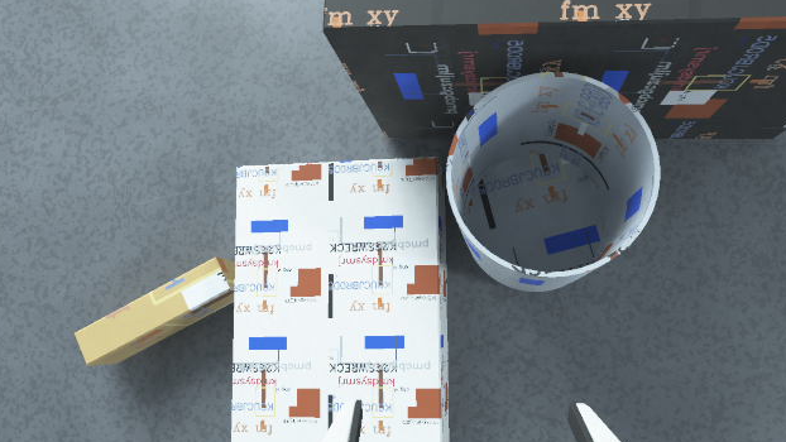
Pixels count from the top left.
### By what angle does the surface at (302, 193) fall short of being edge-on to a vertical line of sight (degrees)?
90 deg.

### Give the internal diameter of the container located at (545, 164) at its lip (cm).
6.4cm.

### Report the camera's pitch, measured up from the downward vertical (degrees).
14 deg.

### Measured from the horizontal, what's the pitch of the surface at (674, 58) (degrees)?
90 deg.

